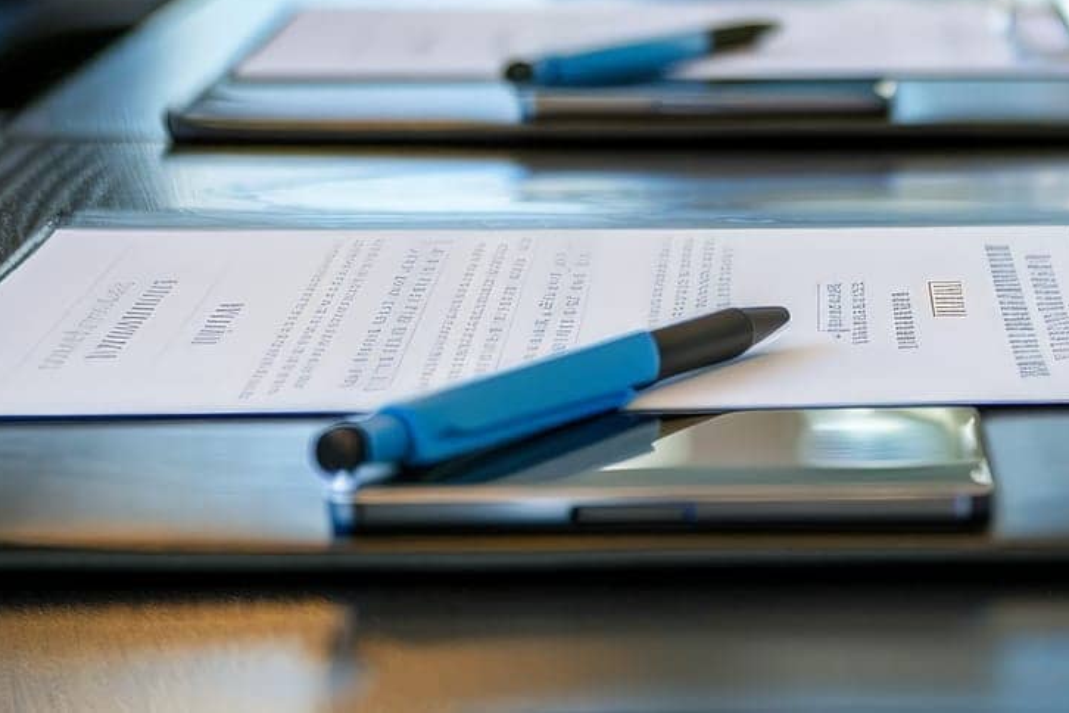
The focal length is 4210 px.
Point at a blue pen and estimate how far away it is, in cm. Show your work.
Pixel: (541, 394)
Edge pixels: (315, 464), (787, 318)
Size in pixels = √((787 - 315)² + (464 - 318)²) = 494 px
Actual size ≈ 9.4 cm
Distance from the camera = focal length · actual size / size in pixels = 4210 · 9.4 / 494 = 80.1 cm
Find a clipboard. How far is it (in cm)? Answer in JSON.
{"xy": [669, 118], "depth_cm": 115.3}
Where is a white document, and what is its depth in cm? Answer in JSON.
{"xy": [536, 308], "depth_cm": 91.3}
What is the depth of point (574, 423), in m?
0.816
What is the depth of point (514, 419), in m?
0.795
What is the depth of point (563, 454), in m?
0.800
